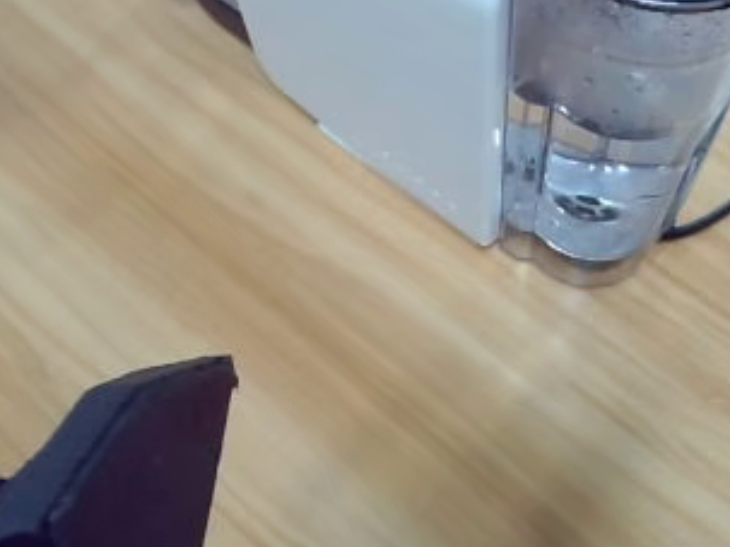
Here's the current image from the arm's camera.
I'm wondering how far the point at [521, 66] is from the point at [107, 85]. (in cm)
27.9 cm
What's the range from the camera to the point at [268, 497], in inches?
12.6 in
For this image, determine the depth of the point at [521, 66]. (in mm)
274 mm
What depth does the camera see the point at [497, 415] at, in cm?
32.5 cm
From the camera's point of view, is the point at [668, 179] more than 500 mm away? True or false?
false
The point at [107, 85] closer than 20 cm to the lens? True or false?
false
